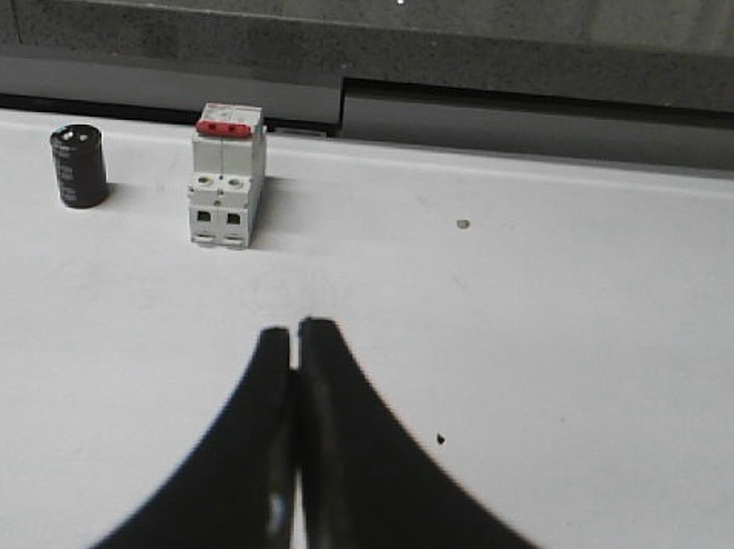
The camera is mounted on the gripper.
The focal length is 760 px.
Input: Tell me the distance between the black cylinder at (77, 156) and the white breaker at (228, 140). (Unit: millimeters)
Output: 95 mm
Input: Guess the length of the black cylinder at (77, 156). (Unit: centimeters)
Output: 5.3 cm
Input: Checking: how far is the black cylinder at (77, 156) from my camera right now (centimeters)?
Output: 45.6 cm
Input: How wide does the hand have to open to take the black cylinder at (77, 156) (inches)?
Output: 1.1 in
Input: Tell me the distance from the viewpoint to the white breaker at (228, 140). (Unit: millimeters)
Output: 435 mm
